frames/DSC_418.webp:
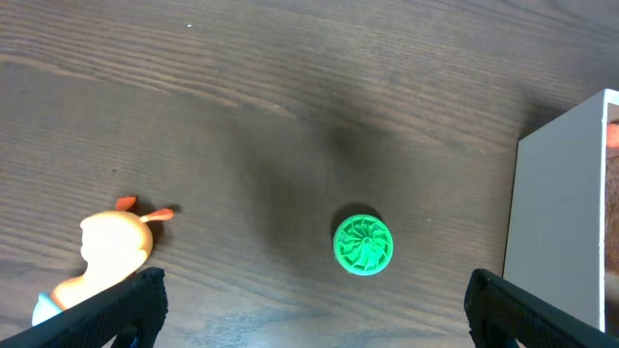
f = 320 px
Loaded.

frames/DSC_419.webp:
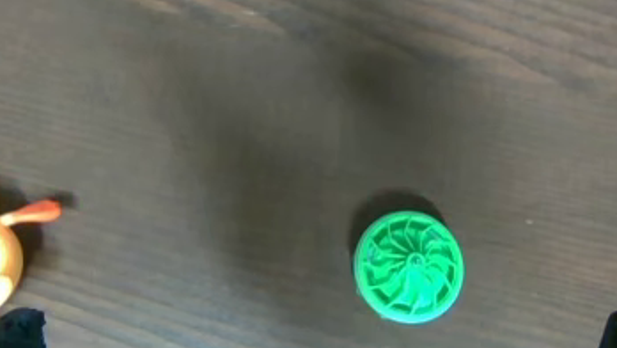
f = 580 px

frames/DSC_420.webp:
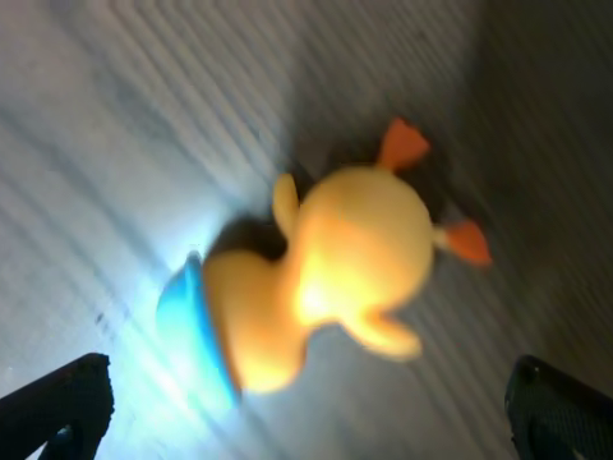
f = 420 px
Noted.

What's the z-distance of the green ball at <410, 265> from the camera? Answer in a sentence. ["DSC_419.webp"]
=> It's about 0.270 m away.
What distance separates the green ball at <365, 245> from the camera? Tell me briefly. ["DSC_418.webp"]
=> 0.267 m or so.
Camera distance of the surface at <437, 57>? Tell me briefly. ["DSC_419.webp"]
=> Depth: 0.330 m.
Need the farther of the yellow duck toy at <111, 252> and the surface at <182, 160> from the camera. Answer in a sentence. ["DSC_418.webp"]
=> The farther one is the surface at <182, 160>.
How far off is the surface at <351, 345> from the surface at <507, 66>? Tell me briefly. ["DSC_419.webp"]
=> Straight line: 0.179 m.
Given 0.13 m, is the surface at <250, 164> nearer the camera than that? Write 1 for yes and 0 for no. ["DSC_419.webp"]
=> 0
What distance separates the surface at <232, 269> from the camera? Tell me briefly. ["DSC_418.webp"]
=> About 0.282 m.
